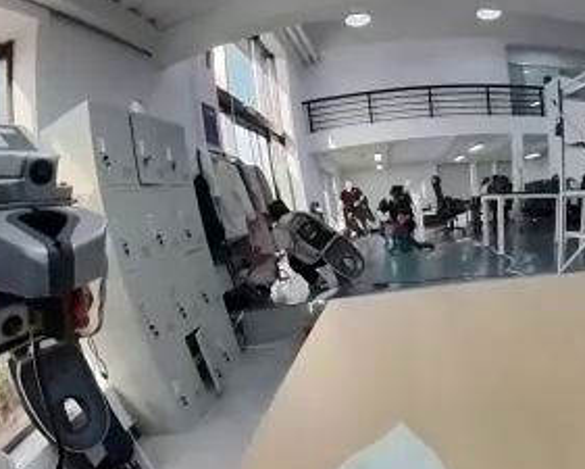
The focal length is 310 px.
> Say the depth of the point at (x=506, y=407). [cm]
around 27.7 centimeters
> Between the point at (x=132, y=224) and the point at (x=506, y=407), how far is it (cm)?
around 186.2 centimeters
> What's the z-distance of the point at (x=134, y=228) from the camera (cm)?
around 176.6 centimeters
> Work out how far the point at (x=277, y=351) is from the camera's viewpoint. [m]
around 2.508 meters
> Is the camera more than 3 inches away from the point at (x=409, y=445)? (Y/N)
Y
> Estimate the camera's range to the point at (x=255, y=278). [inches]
around 129.0 inches
